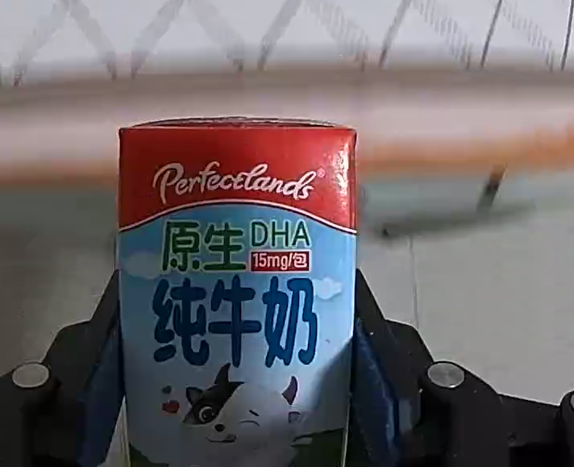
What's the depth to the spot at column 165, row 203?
8.4 cm
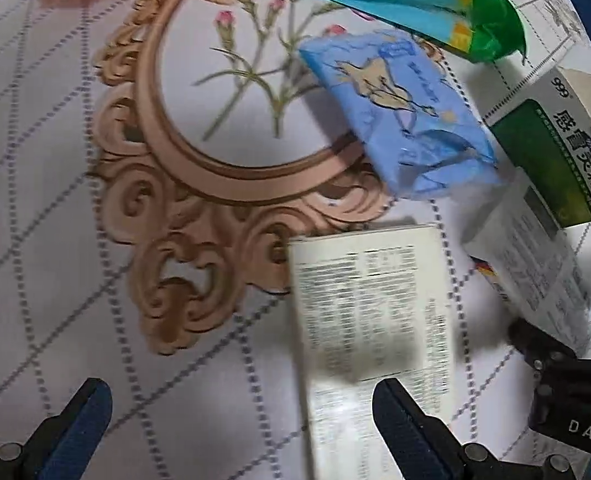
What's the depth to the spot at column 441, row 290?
18.1 cm
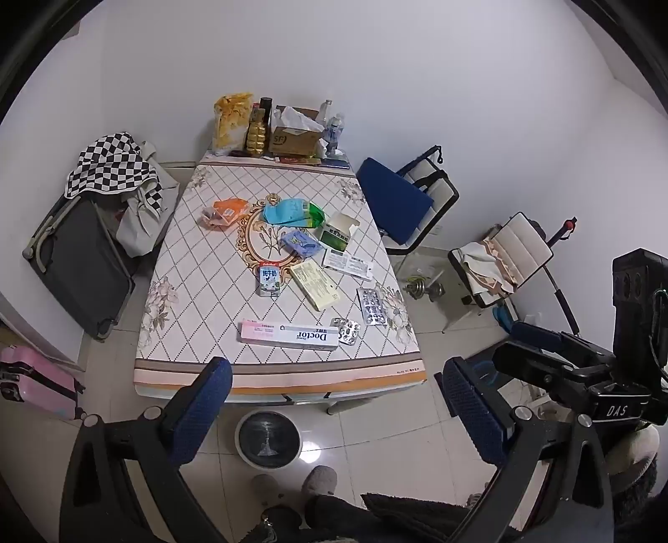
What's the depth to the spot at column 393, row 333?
64.0 cm
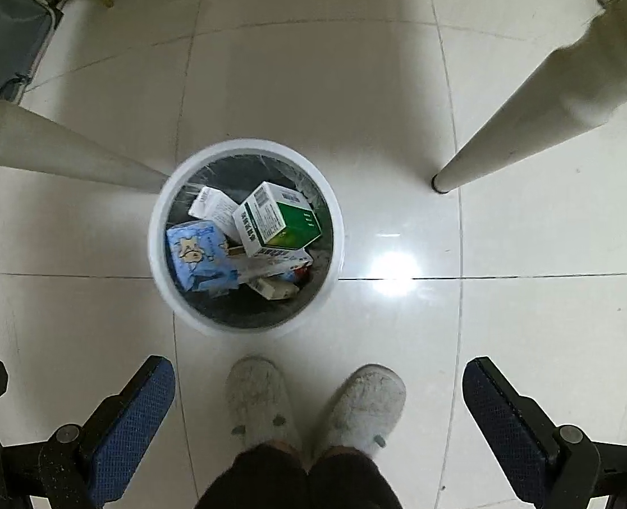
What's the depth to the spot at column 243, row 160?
44.6 cm
